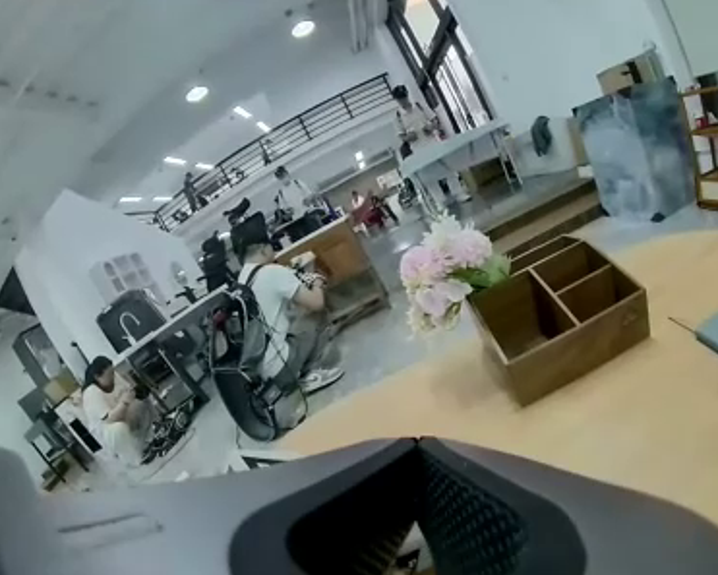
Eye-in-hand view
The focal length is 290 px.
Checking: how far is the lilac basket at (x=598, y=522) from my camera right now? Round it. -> I can't spot any lilac basket.
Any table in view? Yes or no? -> Yes.
